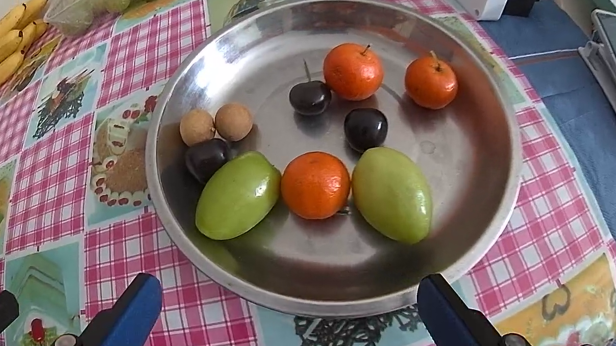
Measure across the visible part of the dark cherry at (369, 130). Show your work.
Physical size ~ 2.7 cm
Opposite edges: (344, 130), (387, 130)
Size in pixels = 387 - 344 = 43 px
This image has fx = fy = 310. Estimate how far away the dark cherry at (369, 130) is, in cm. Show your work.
Depth = focal length * physical size / size in pixels = 310 * 2.7 / 43 = 19.5 cm
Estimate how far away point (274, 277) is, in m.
0.159
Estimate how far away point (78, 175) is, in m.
0.232
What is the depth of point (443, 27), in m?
0.192
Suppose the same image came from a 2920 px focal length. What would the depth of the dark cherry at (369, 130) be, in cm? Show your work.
Depth = focal length * physical size / size in pixels = 2920 * 2.7 / 43 = 183.3 cm
